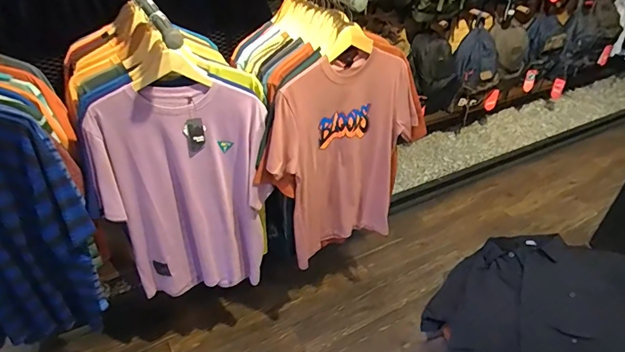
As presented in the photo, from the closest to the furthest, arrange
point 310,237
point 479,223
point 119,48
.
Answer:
point 119,48 → point 310,237 → point 479,223

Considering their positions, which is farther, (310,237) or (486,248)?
(310,237)

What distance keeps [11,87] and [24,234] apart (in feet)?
1.31

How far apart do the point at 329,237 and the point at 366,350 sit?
19.81 inches

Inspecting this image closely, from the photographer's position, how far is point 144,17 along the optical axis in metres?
1.05

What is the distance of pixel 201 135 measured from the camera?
1.11 metres

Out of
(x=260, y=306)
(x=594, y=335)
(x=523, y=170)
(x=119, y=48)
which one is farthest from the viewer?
(x=523, y=170)

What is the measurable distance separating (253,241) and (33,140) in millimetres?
657

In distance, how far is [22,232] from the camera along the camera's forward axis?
1095 mm

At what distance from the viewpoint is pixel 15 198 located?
43.33 inches

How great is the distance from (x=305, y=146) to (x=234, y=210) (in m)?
0.28

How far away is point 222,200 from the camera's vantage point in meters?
1.23

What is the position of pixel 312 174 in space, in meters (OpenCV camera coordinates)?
(0.001, -0.005, 1.322)

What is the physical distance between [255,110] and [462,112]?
166.9 centimetres

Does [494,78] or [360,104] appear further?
[494,78]

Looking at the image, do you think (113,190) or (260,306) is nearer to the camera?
(113,190)

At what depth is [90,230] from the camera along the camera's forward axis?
1155 mm

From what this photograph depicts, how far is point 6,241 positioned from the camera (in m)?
1.10

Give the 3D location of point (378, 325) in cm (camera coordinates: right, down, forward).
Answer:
(26.9, 61.3, 170.4)

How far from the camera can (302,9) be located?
1226 mm

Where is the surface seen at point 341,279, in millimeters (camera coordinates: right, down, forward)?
(130, 470, 1889)

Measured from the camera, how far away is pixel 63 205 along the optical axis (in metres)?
1.02

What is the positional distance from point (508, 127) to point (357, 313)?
1.69 m
